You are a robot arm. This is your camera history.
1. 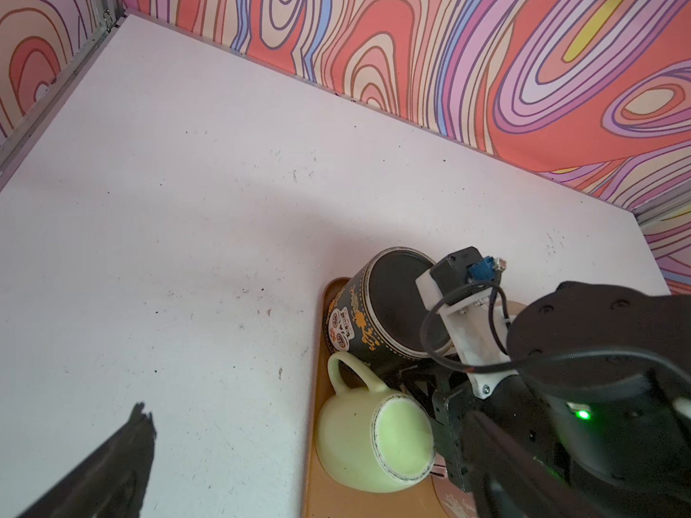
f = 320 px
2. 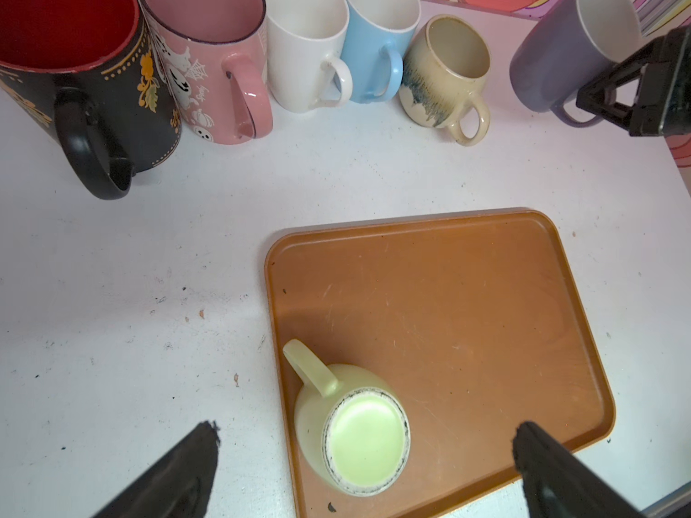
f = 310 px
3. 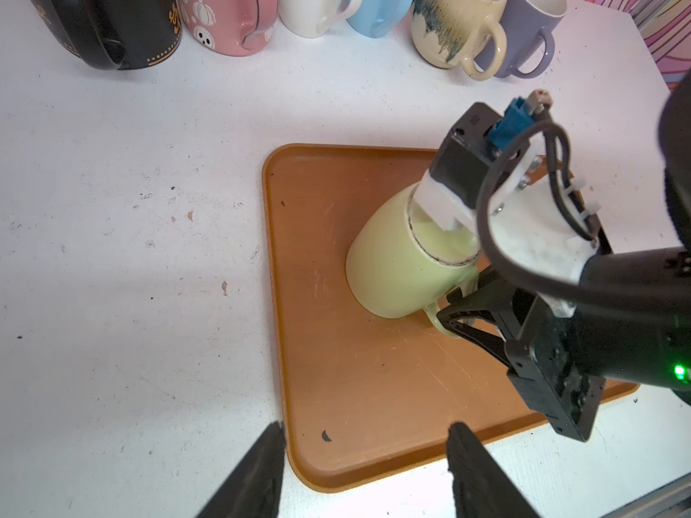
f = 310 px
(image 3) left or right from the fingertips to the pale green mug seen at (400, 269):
right
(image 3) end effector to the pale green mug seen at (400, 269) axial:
12 centimeters
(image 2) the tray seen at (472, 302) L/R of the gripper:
right
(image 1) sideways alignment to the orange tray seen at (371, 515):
6 centimeters to the right
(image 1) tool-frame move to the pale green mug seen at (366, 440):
5 centimeters to the right; 14 centimeters down; 9 centimeters forward
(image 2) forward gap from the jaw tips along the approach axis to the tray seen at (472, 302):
24 centimeters
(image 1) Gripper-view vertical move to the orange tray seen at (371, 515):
down
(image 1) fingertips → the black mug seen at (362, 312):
20 centimeters
